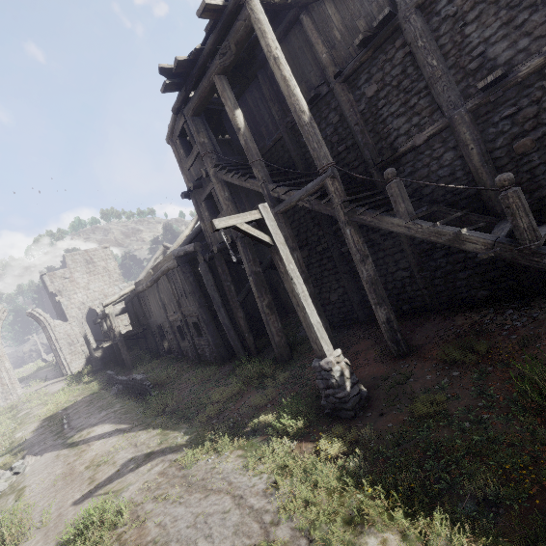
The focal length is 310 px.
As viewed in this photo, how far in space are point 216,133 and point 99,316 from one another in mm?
17531

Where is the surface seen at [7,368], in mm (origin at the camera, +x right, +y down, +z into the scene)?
(-22006, 7872, 26609)

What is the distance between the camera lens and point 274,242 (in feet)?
21.6

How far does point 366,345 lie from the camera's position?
9455mm

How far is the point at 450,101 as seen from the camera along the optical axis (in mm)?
7172

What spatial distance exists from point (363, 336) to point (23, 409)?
24.1 meters

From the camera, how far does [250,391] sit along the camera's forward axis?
10.1 meters

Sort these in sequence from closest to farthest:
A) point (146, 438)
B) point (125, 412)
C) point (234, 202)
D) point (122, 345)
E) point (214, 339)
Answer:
1. point (146, 438)
2. point (234, 202)
3. point (125, 412)
4. point (214, 339)
5. point (122, 345)

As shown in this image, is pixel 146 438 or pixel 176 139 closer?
pixel 146 438

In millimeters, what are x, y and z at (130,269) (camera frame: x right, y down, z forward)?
(-34255, -870, 76092)

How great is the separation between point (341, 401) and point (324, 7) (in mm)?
10799

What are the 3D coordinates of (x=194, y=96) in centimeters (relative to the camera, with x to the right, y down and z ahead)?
(-275, -620, 1092)

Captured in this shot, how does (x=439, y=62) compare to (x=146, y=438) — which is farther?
(x=146, y=438)

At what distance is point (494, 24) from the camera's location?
6.35 m

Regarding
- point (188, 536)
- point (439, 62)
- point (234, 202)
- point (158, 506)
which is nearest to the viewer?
point (188, 536)

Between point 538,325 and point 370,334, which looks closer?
point 538,325

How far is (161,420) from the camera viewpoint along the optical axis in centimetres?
1068

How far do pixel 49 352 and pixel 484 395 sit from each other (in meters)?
69.8

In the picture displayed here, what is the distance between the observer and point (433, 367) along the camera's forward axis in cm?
681

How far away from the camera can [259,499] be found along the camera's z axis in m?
4.97

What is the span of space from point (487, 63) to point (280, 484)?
9.41 meters

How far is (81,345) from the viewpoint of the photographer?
30.1 metres

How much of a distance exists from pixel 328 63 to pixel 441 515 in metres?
10.8
